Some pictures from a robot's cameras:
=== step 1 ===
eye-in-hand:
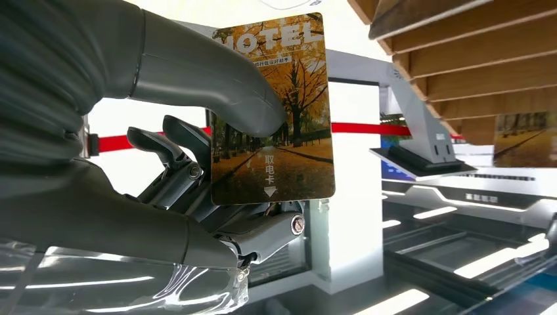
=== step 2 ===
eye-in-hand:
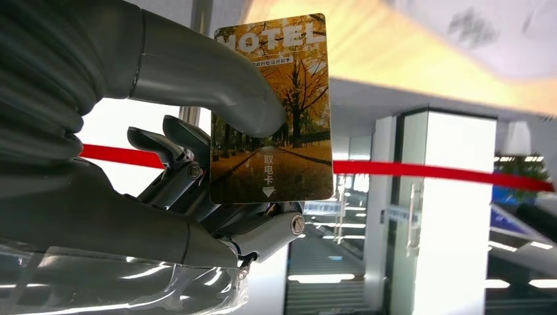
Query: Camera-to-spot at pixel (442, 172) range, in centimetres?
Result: 102.6
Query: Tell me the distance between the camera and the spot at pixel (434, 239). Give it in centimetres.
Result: 308.7
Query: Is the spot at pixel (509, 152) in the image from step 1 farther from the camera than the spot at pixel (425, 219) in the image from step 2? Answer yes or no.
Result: no
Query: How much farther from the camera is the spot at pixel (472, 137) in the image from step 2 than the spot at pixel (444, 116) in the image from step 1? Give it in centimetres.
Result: 300.4
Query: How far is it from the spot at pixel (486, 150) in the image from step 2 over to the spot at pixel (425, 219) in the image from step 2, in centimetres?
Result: 112.7
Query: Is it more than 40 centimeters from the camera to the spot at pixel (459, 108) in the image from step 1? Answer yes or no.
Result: no
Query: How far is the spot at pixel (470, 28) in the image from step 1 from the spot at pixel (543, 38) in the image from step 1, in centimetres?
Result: 3.2
